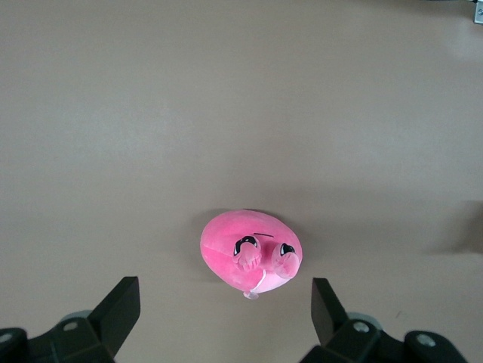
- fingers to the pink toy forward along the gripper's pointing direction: 27 cm
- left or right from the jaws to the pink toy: right
